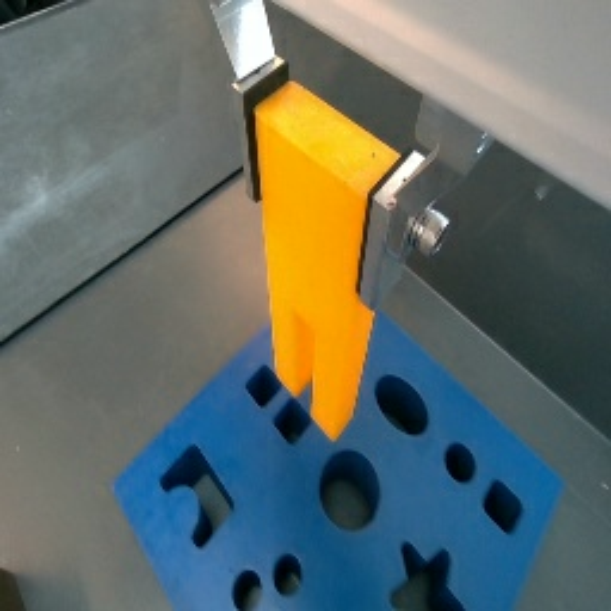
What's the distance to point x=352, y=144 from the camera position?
120 millimeters
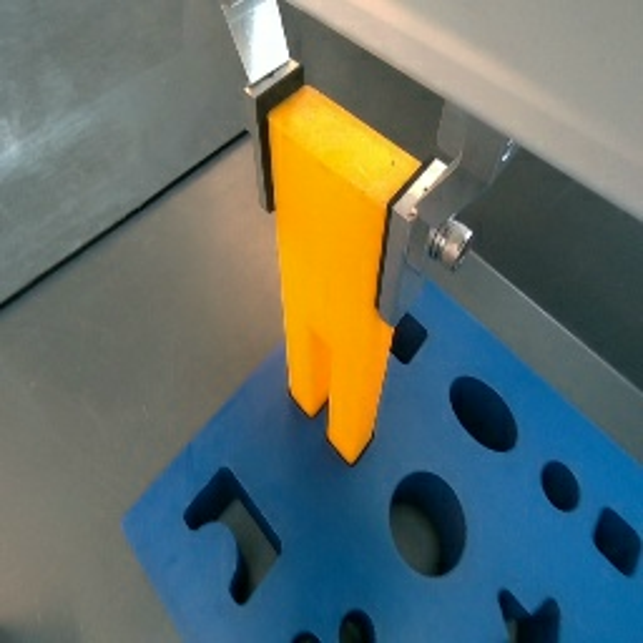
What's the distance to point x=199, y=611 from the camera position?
190 millimeters
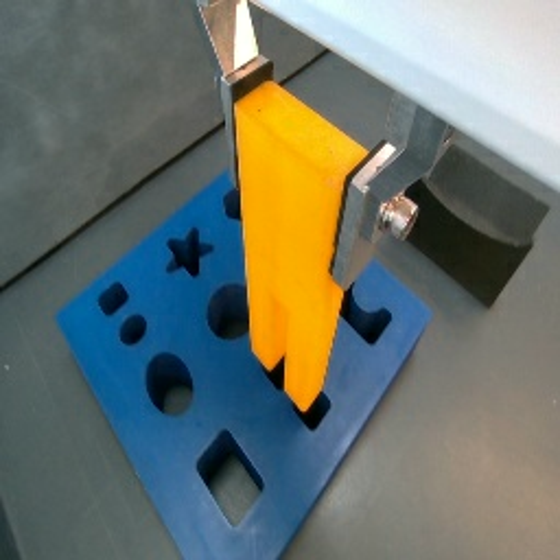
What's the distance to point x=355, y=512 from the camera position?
262 millimeters
